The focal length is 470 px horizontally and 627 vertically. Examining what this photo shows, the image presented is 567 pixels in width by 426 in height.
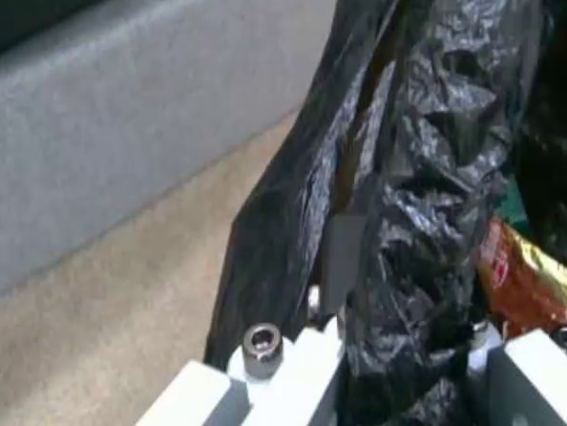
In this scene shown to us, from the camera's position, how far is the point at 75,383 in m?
0.447

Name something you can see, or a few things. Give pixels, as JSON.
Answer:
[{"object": "wrapper", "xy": [543, 300]}]

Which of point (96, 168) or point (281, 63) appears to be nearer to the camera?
point (96, 168)

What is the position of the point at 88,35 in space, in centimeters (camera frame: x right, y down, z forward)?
(-13.3, -9.2, 33.9)

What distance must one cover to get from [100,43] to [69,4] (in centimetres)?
2.6

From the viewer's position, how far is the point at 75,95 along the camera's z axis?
35.3 cm

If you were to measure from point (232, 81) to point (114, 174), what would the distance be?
118 millimetres

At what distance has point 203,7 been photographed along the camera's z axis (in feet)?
1.229

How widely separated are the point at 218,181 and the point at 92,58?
176 millimetres

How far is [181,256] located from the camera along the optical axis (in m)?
0.459

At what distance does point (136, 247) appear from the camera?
468 mm

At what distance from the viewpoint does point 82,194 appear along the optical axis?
415mm

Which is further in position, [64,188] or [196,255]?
[196,255]

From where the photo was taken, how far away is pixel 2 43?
0.312 meters

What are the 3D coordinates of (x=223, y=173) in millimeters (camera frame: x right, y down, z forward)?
(-60, -32, 500)

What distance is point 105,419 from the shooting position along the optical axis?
0.420m

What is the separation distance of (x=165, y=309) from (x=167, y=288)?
1.7cm
